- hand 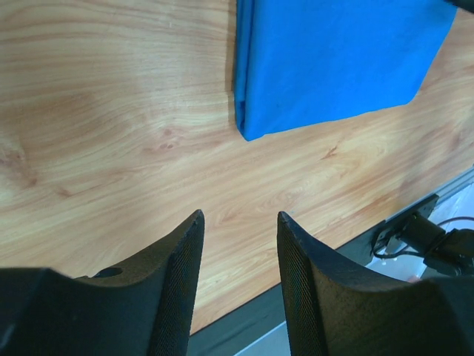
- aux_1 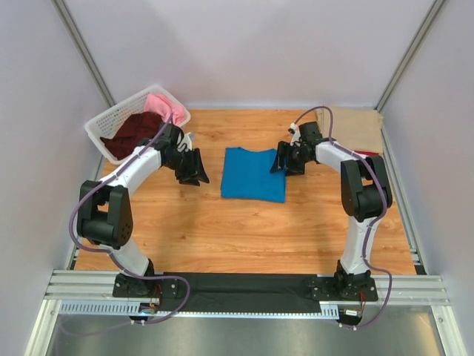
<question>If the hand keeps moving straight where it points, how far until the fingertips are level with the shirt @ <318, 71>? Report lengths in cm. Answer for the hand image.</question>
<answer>13.7 cm ahead.</answer>
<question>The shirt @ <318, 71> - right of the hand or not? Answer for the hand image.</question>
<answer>Yep.</answer>
